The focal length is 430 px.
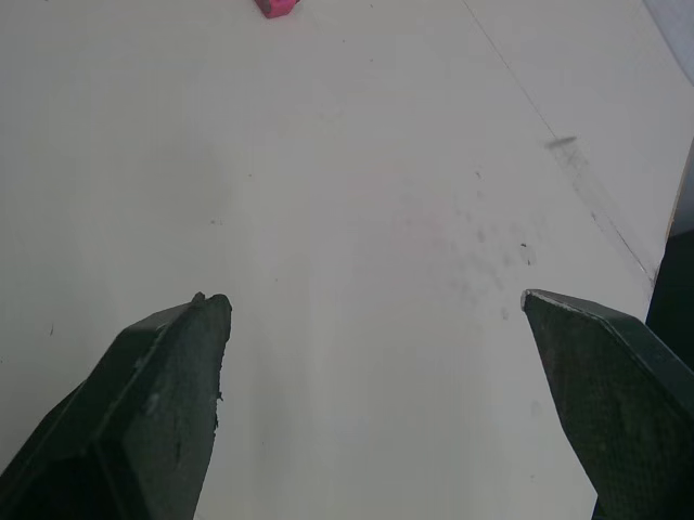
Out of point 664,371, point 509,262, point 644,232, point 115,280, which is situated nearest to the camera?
point 664,371

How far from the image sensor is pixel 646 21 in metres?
0.53

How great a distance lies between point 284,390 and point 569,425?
0.10 m

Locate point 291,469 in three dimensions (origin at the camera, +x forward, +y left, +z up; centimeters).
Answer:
(14.4, 1.9, -7.0)

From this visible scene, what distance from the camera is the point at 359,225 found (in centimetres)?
19.6

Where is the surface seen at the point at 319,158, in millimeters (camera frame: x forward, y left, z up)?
(193, 12, 47)

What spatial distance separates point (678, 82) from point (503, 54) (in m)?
0.37

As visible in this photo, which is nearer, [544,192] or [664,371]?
[664,371]

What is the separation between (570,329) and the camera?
80mm

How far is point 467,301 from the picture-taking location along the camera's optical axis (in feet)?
0.73

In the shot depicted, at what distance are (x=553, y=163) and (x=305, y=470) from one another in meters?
0.27

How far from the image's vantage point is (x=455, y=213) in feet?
0.78

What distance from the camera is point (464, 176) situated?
25.1cm

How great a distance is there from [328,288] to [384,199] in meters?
0.06

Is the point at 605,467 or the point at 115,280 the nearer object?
the point at 605,467

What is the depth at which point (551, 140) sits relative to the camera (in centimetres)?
31.5

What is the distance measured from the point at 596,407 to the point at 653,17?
2.270 feet

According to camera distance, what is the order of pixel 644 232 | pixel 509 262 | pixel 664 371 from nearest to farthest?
pixel 664 371
pixel 509 262
pixel 644 232

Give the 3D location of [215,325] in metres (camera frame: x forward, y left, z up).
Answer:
(0.094, 0.029, -0.014)

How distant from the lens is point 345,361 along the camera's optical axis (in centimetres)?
17.2

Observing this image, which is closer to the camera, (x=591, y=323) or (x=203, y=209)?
(x=591, y=323)

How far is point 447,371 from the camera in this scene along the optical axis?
0.20 meters

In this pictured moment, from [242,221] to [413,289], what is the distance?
0.09 metres
